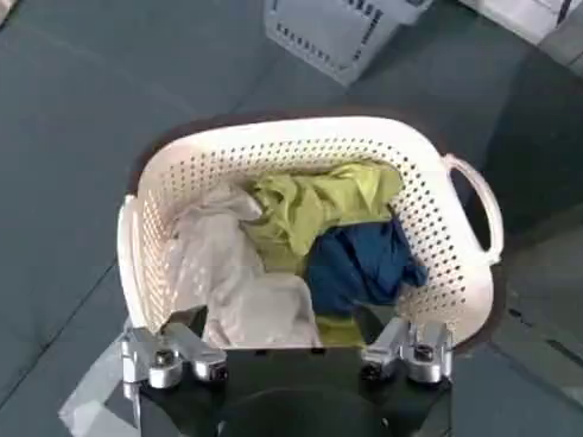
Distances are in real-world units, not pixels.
As the crow flies, the spot at pixel [2, 396] to the spot at pixel [483, 163] is 82.0 cm.
The image puts the spot at pixel [483, 163] at a depth of 74.2 cm.
The z-distance from the camera to the spot at pixel [429, 37] is 83.6 cm.
As for the spot at pixel [2, 396] and the spot at pixel [570, 321], the farther away is the spot at pixel [570, 321].
The spot at pixel [388, 258] appears at a camera distance of 52.4 cm.
From the viewpoint of this photo, the spot at pixel [563, 284] is 50.1 cm away.
The depth at the spot at pixel [244, 183] is 51.0 cm.
The Euclidean distance from the spot at pixel [388, 258] to the spot at pixel [563, 284] measures 20.8 cm.
